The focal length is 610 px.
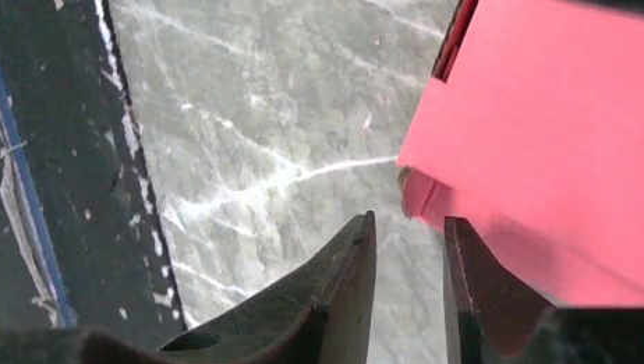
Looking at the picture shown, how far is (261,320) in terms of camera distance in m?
0.086

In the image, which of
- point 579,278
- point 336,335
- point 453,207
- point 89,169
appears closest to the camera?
point 336,335

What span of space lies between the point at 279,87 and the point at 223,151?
33 millimetres

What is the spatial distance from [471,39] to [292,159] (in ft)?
0.272

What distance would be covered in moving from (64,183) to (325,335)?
18.8 centimetres

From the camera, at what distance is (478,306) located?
8.5 cm

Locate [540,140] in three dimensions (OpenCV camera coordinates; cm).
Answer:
(4.4, -0.8, 11.7)

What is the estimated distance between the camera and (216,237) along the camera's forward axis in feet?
0.711

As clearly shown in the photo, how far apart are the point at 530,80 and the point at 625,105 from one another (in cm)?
1.9

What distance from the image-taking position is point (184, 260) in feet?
0.752

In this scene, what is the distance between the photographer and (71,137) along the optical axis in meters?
0.239

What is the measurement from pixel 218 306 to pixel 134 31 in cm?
9.8

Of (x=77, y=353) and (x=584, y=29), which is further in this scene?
(x=584, y=29)

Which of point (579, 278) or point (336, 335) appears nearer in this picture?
point (336, 335)

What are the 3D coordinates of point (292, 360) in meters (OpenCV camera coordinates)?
(-0.003, 0.020, 0.070)

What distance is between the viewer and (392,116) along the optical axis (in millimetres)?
166

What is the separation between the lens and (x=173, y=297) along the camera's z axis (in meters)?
0.239

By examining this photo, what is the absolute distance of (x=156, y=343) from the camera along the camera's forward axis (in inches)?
9.97

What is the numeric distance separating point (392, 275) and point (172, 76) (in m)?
0.095

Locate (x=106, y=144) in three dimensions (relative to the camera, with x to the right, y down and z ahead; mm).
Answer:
(-75, -14, 231)

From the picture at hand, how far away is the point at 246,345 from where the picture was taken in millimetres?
74

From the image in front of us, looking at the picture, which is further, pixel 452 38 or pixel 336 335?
pixel 452 38

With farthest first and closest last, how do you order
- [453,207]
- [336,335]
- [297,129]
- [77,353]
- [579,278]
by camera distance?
[297,129] → [453,207] → [579,278] → [336,335] → [77,353]
